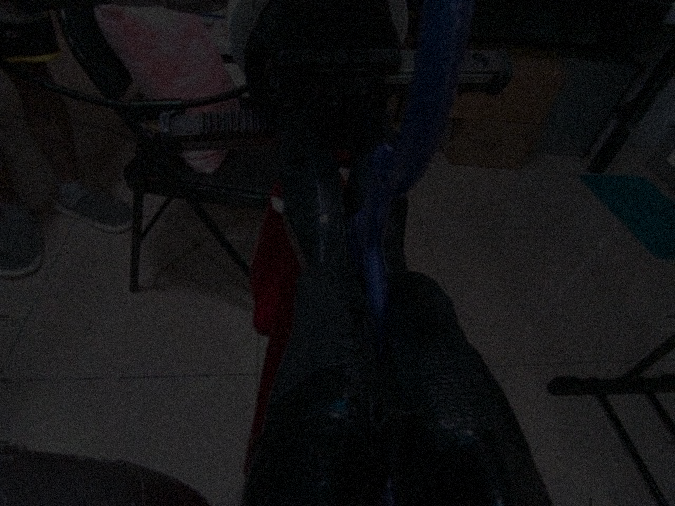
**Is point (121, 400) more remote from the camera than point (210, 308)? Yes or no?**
no

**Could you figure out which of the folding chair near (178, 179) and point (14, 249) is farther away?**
point (14, 249)

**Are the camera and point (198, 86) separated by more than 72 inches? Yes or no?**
no

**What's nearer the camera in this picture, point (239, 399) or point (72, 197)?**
point (239, 399)

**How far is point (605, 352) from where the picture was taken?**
around 39.2 inches

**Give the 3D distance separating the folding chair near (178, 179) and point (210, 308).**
around 14.6 inches

